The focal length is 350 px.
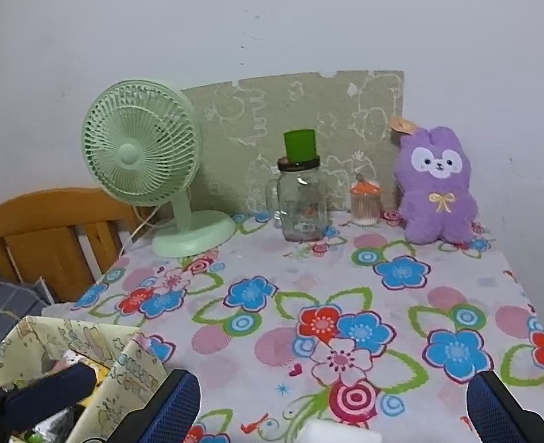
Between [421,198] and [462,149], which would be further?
[462,149]

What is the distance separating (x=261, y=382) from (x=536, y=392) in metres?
0.287

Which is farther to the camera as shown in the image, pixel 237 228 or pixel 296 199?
pixel 237 228

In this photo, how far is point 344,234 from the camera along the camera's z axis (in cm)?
61.1

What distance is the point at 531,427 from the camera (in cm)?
6.0

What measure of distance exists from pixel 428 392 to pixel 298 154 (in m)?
0.398

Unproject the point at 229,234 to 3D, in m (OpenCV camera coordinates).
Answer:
(-0.082, 0.023, 0.679)

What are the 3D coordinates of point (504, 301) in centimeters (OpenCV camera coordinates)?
(30.2, 9.8, 38.1)

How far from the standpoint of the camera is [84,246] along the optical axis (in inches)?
36.20

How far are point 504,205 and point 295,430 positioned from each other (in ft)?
2.048

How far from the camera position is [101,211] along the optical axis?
0.820 meters

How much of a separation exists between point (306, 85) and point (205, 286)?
406mm

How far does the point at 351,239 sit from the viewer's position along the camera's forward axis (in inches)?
23.37

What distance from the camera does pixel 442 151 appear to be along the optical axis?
558mm

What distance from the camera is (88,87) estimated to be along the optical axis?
73.0 centimetres

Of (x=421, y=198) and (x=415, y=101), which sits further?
(x=415, y=101)

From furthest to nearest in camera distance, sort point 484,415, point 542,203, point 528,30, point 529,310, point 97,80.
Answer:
1. point 97,80
2. point 542,203
3. point 528,30
4. point 529,310
5. point 484,415

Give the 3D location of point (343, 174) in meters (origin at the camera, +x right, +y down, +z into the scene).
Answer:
(0.140, -0.094, 0.693)

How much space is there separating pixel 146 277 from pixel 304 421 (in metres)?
0.397

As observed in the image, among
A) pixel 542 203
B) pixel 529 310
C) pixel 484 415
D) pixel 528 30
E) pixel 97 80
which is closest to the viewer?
pixel 484 415

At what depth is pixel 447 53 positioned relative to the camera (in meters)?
0.543

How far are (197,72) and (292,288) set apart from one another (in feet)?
1.570

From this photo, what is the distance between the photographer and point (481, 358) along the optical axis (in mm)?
306
